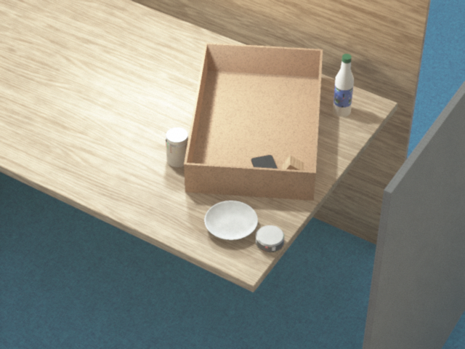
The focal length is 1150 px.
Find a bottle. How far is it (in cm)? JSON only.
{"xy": [344, 88], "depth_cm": 373.2}
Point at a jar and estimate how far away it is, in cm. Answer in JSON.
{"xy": [176, 147], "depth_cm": 357.5}
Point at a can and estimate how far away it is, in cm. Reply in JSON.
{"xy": [269, 238], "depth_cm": 337.7}
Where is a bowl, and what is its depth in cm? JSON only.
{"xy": [231, 219], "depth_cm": 347.4}
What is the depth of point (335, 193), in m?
4.51
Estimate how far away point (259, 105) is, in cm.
385.1
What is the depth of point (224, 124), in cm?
378.3
